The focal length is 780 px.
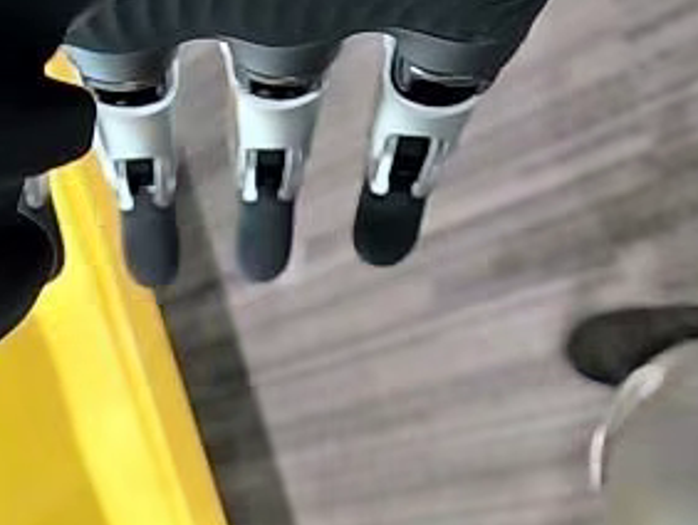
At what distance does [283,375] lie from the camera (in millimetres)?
710

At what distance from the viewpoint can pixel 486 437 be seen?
642 millimetres

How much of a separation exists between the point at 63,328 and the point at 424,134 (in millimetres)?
465

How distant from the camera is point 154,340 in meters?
0.56

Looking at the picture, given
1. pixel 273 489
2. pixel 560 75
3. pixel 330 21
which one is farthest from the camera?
pixel 273 489

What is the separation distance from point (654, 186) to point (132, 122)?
1.630 feet

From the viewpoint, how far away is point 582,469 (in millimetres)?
616

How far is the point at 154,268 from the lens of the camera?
193 mm

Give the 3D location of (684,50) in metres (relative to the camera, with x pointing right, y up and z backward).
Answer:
(0.212, 0.132, -0.583)

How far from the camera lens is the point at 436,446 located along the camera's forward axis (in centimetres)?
65.8

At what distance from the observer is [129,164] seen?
17.3 centimetres

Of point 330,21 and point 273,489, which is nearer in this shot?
point 330,21

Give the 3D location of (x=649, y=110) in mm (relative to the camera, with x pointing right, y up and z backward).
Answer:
(197, 97, -592)

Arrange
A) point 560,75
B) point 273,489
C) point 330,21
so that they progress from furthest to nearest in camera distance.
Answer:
1. point 273,489
2. point 560,75
3. point 330,21

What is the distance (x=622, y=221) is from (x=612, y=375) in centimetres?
10.9

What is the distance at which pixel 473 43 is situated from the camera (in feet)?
0.43

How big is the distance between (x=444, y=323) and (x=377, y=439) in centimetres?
12.0

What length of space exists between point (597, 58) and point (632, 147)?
65 millimetres

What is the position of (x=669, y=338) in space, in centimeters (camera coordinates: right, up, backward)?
(22.0, -5.6, -59.3)

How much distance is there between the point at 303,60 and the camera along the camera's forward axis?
5.93 inches

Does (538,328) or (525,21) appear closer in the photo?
(525,21)

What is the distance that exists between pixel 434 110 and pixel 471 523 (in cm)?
55.9
